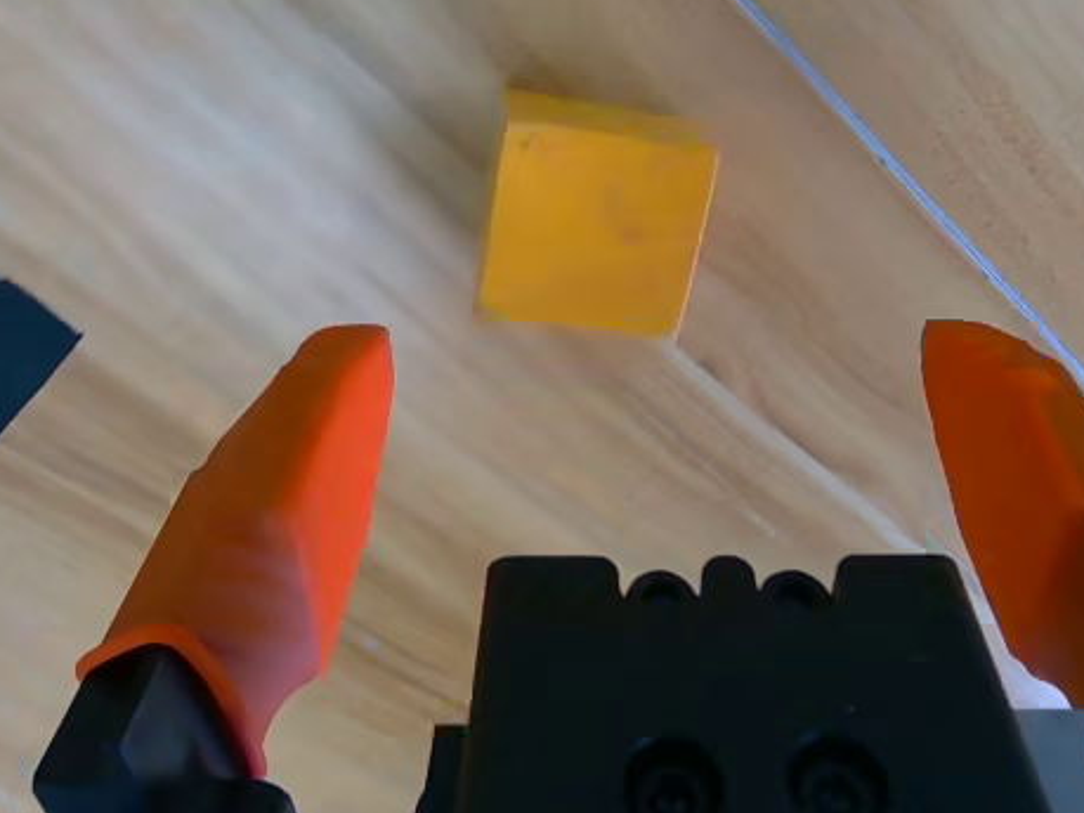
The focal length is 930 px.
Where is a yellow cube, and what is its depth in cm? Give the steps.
Pixel: (605, 187)
Opposite edges: (492, 201), (699, 234)
Size in pixels = sqrt((699 - 492)**2 + (234 - 201)**2) = 210 px
Actual size ~ 3.9 cm
Distance = focal length * actual size / size in pixels = 930 * 3.9 / 210 = 17.3 cm
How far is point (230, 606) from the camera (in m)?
0.10
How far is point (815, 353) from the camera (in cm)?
23.5
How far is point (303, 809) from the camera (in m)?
0.27
